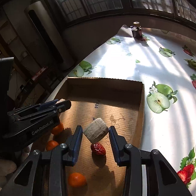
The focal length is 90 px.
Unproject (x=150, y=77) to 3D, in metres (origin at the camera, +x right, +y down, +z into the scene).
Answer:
(0.145, -0.061, 0.225)

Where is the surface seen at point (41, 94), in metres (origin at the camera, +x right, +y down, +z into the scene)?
(-1.026, -0.088, 1.464)

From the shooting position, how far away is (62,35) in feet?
4.825

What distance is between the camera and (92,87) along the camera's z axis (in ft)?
0.784

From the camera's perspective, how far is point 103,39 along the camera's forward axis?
1243mm

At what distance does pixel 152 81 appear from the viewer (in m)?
0.214

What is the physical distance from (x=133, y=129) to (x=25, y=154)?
0.196 meters

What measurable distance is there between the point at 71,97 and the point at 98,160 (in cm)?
17.8

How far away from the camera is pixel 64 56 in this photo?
64.12 inches

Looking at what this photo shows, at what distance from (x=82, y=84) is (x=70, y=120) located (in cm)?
9.9

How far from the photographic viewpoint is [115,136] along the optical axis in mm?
92

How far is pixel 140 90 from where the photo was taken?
0.610 ft

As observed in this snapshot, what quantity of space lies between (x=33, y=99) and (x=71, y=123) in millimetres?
1554

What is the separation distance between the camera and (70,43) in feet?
5.239

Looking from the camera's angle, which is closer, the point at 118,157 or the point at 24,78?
the point at 118,157

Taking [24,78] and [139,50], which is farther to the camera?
[24,78]

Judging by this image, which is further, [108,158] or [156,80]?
[156,80]
